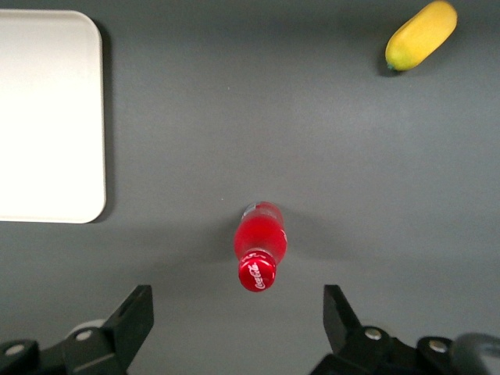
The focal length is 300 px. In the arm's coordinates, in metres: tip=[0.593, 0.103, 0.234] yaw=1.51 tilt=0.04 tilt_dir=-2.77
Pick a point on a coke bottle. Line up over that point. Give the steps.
Coke bottle: at (259, 237)
Spot straight below the gripper: (244, 244)
Offset right in the picture ≈ 0.012 m
Offset up in the picture ≈ 0.001 m
Picture right, in the arm's axes = (cos(yaw), sin(yaw)) = (cos(1.51), sin(1.51)) = (0.061, 0.998)
Picture up, in the arm's axes = (-sin(yaw), cos(yaw)) = (-0.998, 0.061)
Move = offset right × picture right + offset up × picture up = 0.012 × (0.061, 0.998) + 0.001 × (-0.998, 0.061) = (0.000, 0.012) m
Target = tip + move = (0.593, 0.103) + (0.000, 0.012) = (0.593, 0.115) m
Distance to move = √(0.000² + 0.012²) = 0.012 m
Lined up before moving (within 0.02 m)? 0.012 < 0.02, so yes
